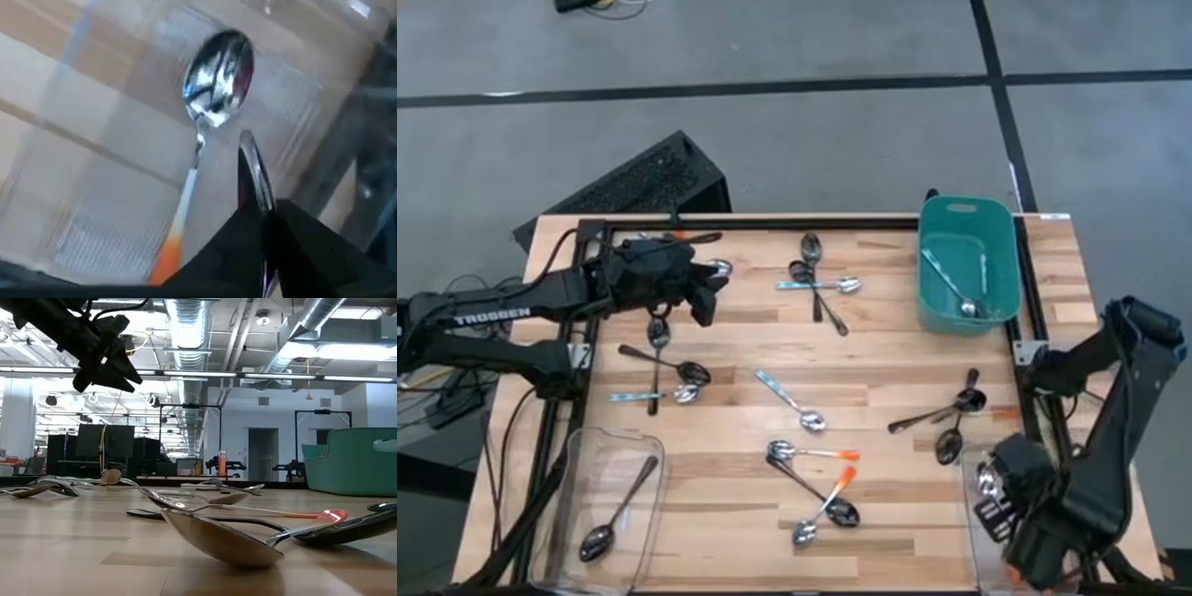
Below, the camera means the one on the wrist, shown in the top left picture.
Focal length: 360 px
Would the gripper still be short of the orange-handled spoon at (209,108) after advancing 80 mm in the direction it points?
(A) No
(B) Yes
B
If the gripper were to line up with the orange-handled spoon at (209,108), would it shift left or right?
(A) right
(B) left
B
